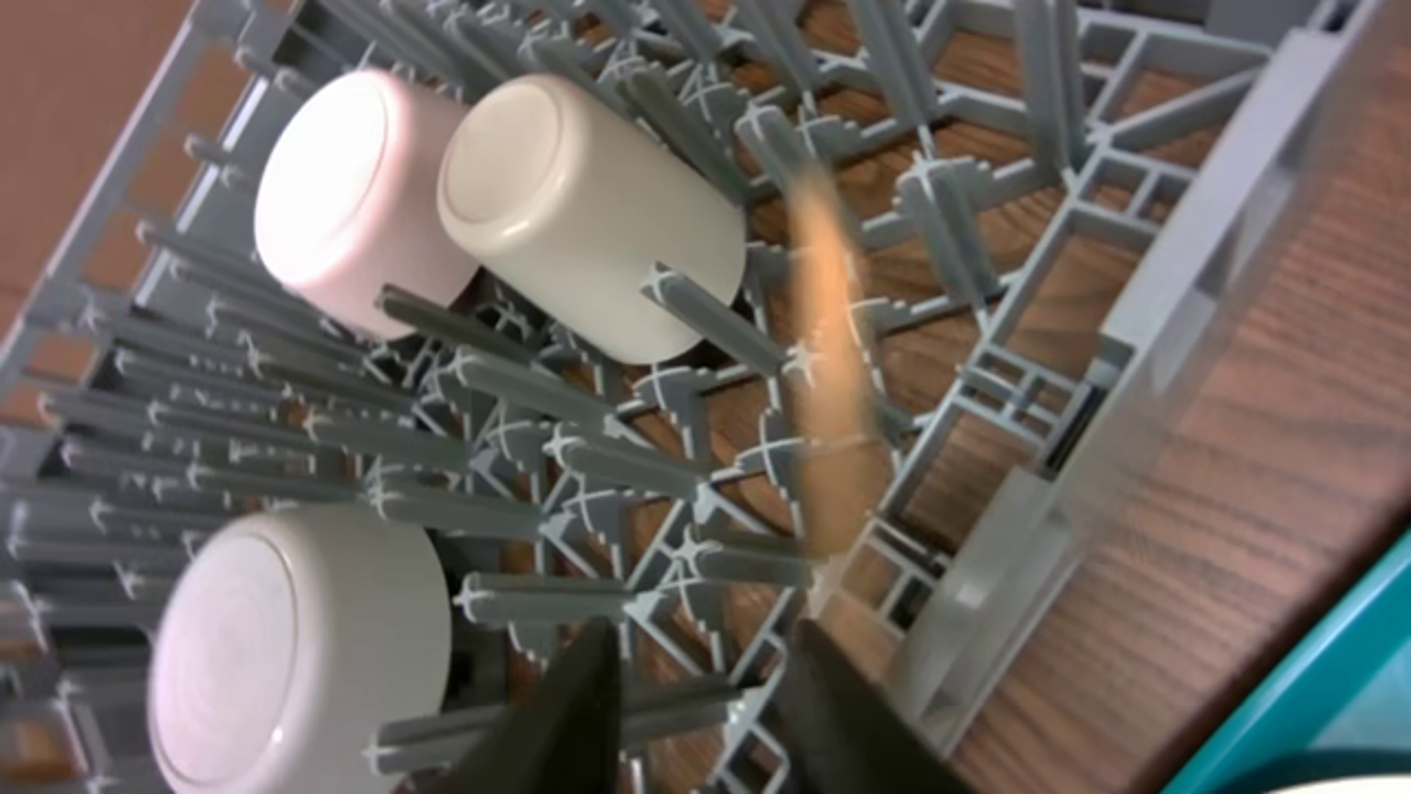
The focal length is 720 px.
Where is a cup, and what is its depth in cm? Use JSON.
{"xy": [569, 201], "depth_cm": 19.2}
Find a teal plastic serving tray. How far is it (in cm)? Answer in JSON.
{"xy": [1319, 726], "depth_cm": 17.7}
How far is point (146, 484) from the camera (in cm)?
38.2
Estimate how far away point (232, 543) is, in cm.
25.4
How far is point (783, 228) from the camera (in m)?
0.28
